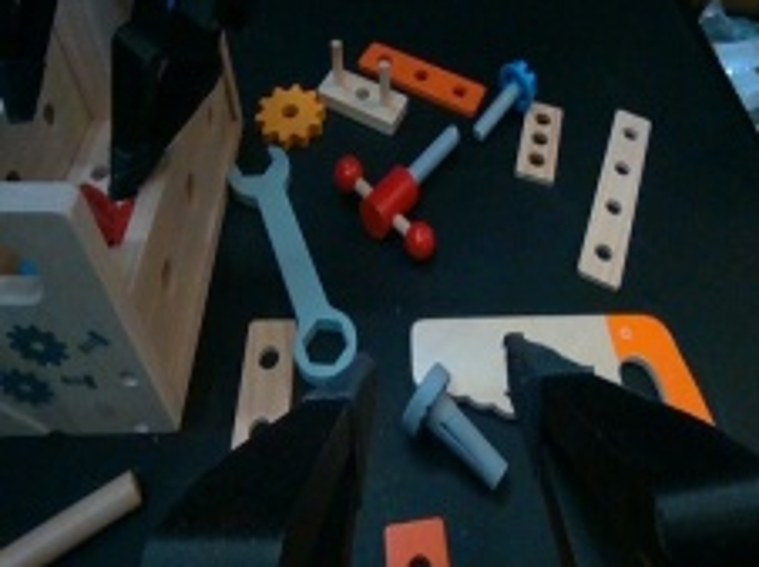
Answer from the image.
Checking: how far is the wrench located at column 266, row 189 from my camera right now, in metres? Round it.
I'd say 0.34 metres.
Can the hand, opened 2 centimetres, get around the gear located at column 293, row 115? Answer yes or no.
no
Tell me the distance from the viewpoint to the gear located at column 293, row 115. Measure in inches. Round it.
I'd estimate 15 inches.
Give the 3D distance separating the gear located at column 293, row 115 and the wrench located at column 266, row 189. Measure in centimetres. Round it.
Just about 6 centimetres.
